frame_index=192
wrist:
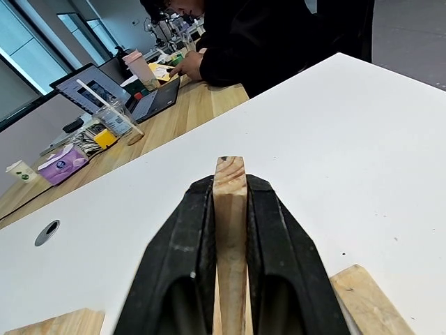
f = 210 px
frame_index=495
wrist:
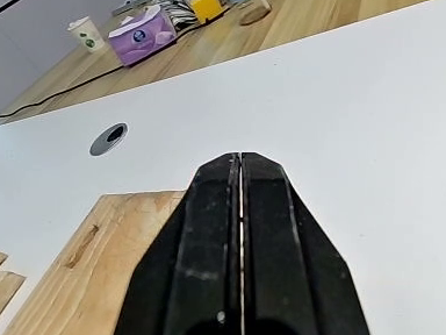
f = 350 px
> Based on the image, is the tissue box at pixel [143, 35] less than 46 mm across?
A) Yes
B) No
B
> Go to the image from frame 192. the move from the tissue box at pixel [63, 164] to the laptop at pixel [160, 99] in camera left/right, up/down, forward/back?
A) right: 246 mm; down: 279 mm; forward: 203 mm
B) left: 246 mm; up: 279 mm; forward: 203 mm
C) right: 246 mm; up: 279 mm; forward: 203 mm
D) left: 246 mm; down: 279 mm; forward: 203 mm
C
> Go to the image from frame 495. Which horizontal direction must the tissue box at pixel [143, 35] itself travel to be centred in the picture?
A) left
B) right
B
